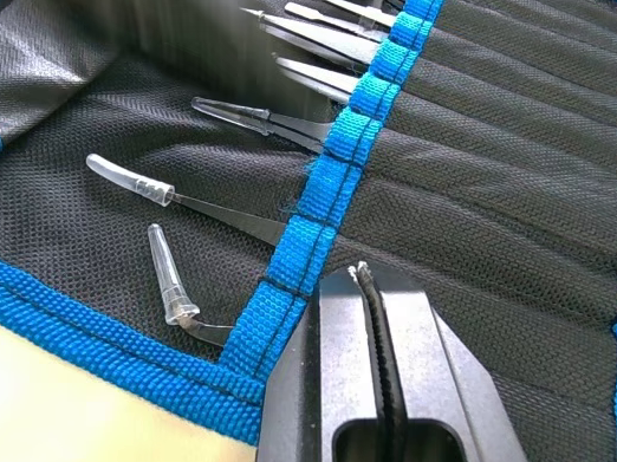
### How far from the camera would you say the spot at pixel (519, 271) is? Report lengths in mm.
113 mm

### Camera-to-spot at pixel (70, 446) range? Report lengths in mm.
90 mm

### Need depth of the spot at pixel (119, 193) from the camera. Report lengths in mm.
113 mm

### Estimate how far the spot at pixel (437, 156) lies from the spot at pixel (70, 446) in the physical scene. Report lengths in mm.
110 mm

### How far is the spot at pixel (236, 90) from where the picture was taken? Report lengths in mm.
124 mm

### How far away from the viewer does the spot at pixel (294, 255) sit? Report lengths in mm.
106 mm

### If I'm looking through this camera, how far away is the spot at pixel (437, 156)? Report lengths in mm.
126 mm

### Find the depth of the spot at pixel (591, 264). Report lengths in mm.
107 mm

